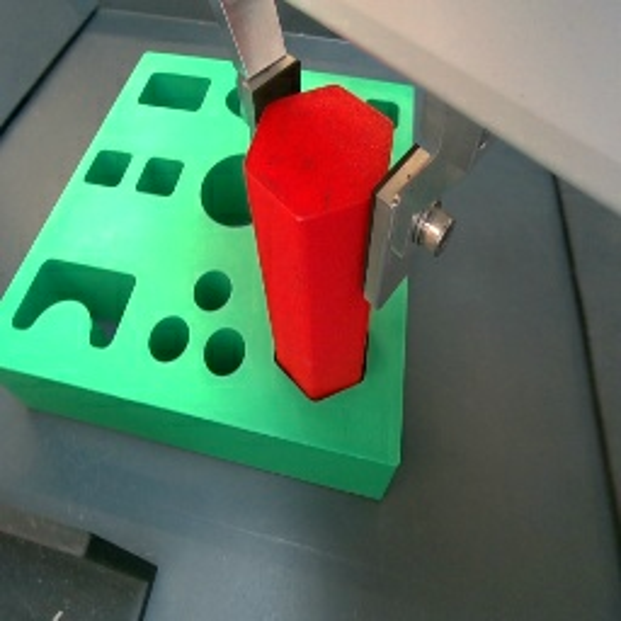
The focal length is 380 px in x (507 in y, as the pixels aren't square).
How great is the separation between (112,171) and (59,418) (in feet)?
0.445

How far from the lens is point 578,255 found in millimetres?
277

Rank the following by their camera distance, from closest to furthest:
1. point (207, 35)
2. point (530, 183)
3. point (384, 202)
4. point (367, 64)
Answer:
point (384, 202) < point (530, 183) < point (367, 64) < point (207, 35)

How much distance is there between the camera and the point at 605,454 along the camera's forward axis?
221 mm

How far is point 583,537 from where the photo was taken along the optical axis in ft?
0.675

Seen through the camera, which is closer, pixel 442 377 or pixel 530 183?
pixel 442 377

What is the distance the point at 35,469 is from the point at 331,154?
0.223 m

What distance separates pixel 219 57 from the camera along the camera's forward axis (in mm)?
410

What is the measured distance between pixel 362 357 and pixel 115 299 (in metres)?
0.162

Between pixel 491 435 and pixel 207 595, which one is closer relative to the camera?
pixel 207 595

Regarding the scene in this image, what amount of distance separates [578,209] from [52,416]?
0.392 m

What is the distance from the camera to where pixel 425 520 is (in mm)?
210

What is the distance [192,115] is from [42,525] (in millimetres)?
221

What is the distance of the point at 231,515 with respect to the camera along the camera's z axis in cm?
21.2

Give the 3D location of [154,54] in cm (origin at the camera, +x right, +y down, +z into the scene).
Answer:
(-12.8, -16.4, 32.0)

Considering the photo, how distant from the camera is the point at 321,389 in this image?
0.181m

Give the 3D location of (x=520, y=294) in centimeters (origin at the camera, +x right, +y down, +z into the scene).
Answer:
(15.8, -0.9, 27.4)

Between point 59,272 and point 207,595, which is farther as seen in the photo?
point 59,272

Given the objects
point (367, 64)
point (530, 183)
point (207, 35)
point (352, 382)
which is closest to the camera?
point (352, 382)

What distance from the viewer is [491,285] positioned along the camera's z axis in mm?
277

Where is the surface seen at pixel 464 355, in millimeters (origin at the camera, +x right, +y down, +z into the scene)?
(108, 23, 253)

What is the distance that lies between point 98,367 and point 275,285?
10.9 cm

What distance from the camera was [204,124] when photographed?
0.279 metres
